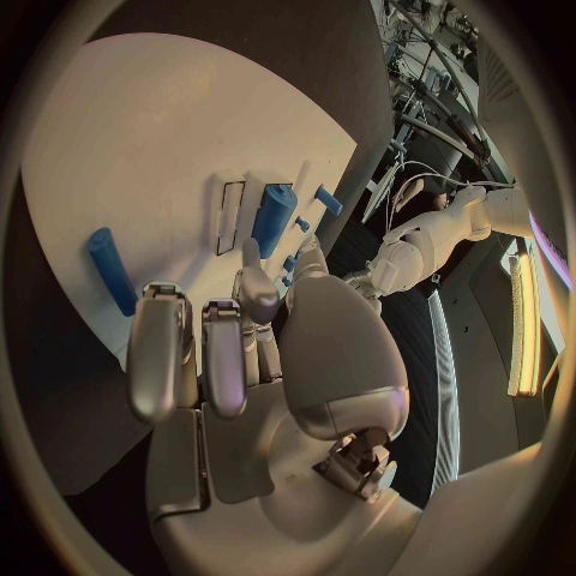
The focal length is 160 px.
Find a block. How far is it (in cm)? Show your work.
Pixel: (274, 219)
Opposite edges: (255, 214), (287, 225)
Size in the image = sqrt((287 - 255)**2 + (225 - 214)**2) = 34 px
Actual size ~ 3.0 cm
Distance = focal length * actual size / size in the image = 160 * 3.0 / 34 = 14.1 cm
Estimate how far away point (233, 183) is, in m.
0.10
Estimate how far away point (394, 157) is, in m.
1.07
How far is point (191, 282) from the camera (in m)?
0.14
